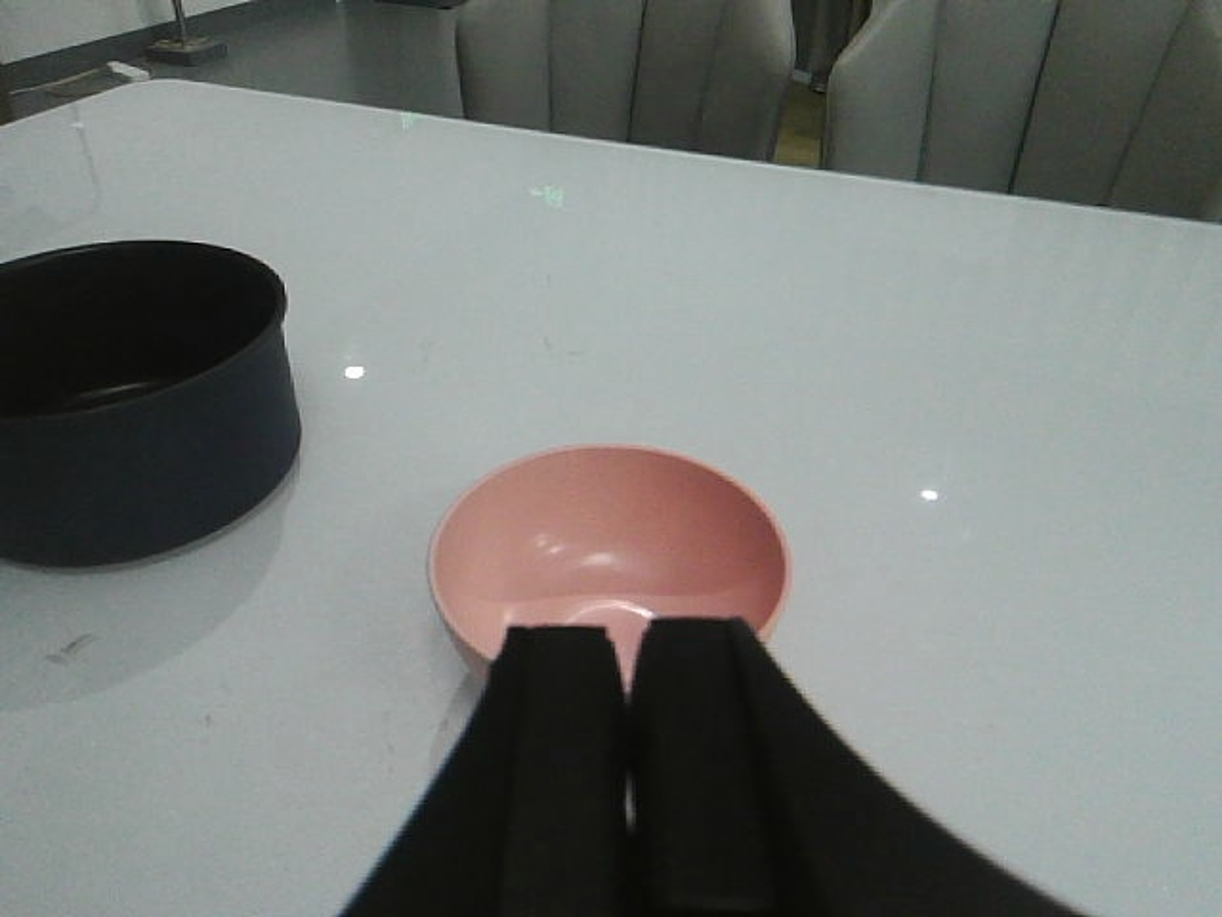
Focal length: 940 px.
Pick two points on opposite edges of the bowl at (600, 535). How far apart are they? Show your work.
Real span ≈ 13.3 cm
Edges: (430, 564), (787, 564)
Span in pixels = 787 - 430 = 357 px
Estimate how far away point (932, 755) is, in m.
0.347
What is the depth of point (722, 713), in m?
0.095
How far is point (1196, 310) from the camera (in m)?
0.626
